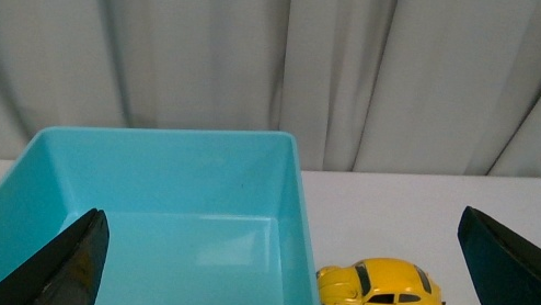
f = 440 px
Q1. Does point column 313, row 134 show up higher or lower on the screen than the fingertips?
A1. higher

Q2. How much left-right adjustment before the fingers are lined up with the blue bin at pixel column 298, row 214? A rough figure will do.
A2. right 4 centimeters

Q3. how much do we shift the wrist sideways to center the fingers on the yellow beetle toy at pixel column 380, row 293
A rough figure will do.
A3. right 10 centimeters

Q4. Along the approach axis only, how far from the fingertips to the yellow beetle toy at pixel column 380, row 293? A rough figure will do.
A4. 15 centimeters

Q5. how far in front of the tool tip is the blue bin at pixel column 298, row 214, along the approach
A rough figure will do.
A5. 17 centimeters

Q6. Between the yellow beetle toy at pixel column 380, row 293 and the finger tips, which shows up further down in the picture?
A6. the yellow beetle toy at pixel column 380, row 293

